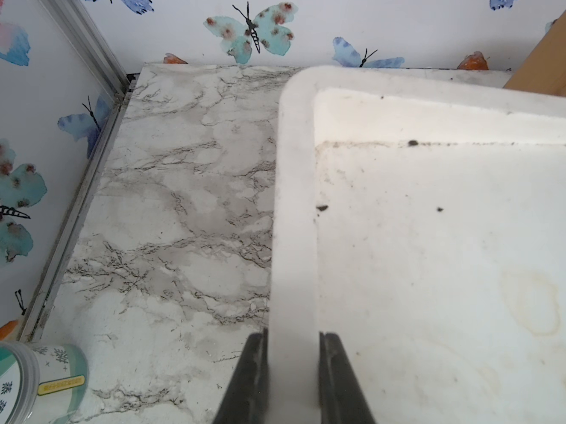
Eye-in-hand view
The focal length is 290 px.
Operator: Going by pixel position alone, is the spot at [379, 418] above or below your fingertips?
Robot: Below
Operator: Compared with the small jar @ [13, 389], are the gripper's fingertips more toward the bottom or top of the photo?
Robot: Top
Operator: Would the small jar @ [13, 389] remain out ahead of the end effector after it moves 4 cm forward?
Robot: Yes
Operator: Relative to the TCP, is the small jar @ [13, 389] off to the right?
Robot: No
